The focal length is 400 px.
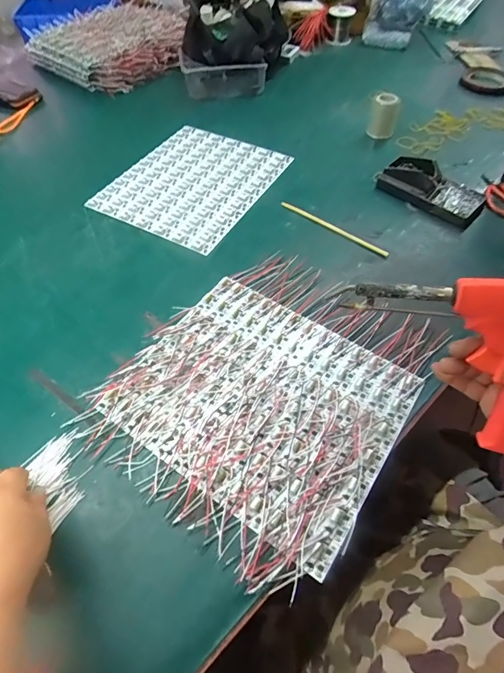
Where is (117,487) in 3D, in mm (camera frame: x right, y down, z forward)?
(-135, 151, 396)

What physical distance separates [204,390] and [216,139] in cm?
54.2

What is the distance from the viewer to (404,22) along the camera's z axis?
1.077m

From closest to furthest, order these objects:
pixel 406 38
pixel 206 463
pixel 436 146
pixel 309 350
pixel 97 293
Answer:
pixel 206 463
pixel 309 350
pixel 97 293
pixel 436 146
pixel 406 38

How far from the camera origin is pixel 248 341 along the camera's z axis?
0.494 meters

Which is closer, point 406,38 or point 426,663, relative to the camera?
point 426,663

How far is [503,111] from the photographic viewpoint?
87.7cm

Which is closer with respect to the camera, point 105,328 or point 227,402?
point 227,402

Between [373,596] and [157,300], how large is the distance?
41.6 centimetres

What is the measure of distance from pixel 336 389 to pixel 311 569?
184 mm

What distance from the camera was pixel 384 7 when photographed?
3.357 feet

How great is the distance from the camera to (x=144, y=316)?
522 mm

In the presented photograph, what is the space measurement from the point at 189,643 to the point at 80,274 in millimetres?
468

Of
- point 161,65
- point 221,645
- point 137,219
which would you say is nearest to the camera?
point 221,645

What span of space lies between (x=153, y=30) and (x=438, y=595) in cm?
119.5

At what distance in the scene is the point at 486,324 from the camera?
0.324 m

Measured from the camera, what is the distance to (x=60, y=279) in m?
0.570

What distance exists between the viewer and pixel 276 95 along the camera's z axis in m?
0.933

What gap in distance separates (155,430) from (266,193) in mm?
434

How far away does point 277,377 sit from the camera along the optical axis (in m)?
0.459

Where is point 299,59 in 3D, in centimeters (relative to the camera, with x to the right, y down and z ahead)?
(12.0, -70.2, 100.7)

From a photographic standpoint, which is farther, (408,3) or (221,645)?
(408,3)

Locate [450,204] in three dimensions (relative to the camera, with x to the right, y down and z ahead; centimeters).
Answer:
(31.7, -21.1, 63.4)
